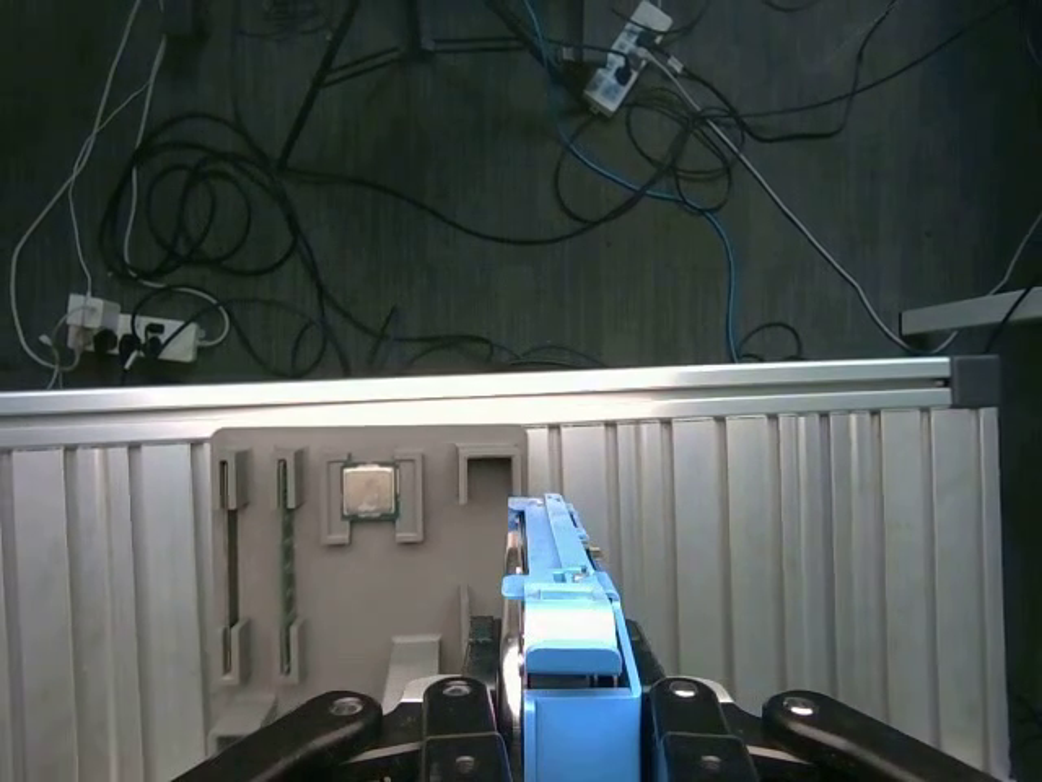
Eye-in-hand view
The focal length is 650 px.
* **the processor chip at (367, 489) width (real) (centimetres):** 3.4
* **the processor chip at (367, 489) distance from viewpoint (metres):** 0.415
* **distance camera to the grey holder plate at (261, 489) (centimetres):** 41.6
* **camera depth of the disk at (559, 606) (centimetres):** 12.6
